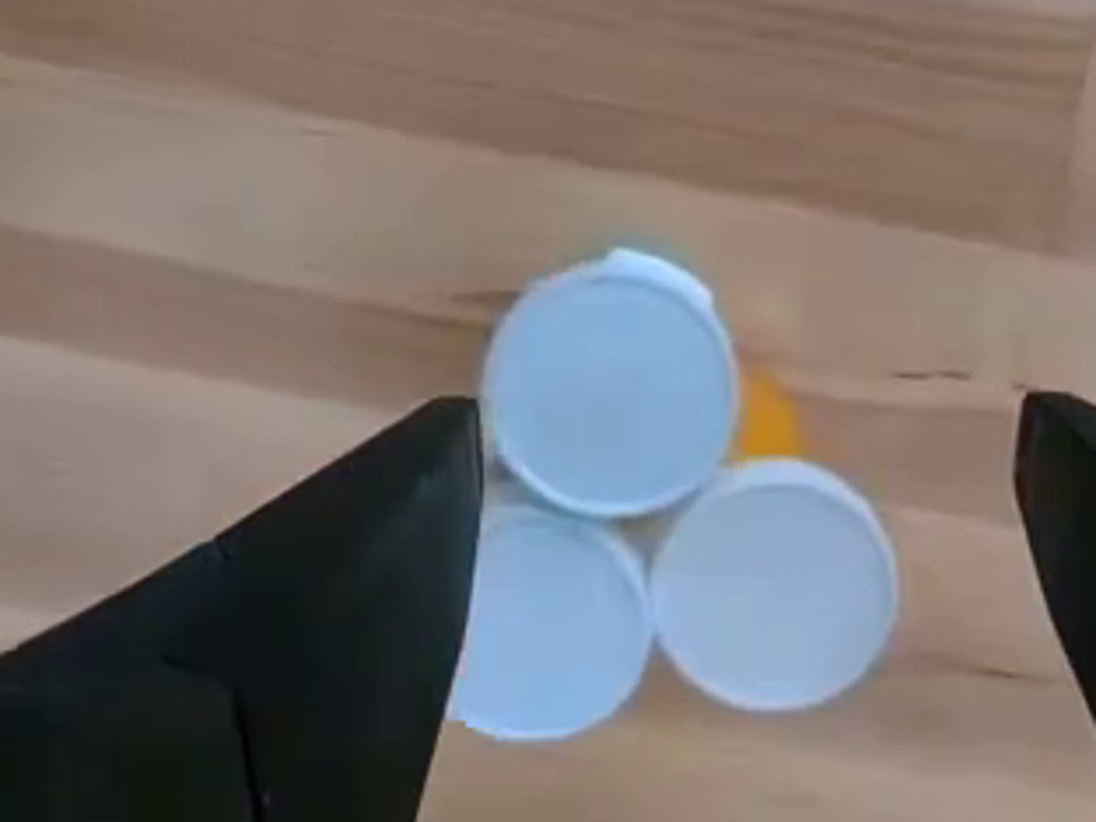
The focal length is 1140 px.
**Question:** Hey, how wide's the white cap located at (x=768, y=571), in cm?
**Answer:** 2.7 centimeters

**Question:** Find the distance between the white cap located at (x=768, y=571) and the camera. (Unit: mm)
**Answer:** 119 millimeters

